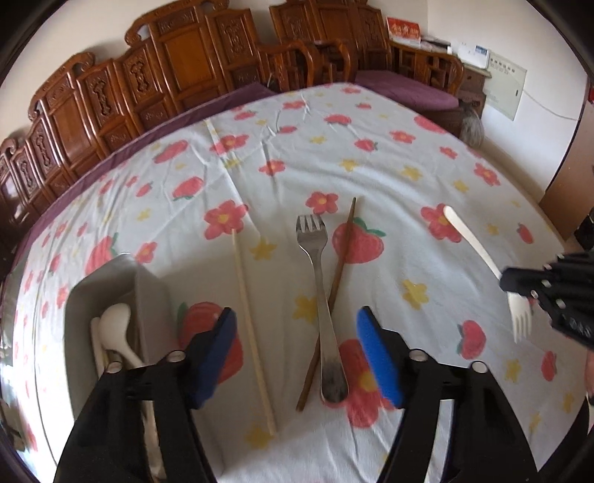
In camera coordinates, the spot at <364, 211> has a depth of 9.0 inches.
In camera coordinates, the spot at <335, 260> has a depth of 7.9 inches.
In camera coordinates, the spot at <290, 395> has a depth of 5.6 inches.
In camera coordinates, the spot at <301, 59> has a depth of 22.7 inches.
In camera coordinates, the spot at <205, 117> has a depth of 28.2 inches.
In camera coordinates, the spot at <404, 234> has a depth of 8.2 inches.
